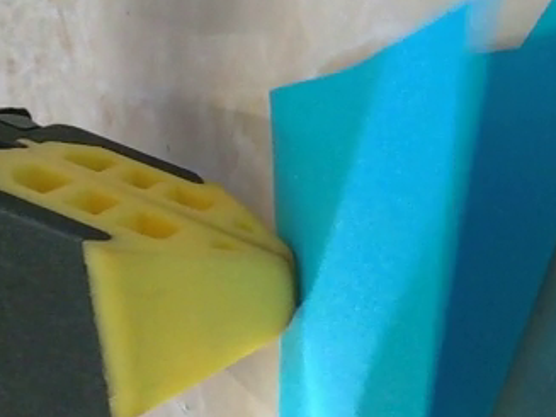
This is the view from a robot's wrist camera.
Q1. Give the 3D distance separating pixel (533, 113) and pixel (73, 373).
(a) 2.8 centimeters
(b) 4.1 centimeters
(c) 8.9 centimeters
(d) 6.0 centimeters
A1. (c)

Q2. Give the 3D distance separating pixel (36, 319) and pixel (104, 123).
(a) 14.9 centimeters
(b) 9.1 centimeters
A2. (a)

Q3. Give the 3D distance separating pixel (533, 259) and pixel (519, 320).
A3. 0.9 centimeters

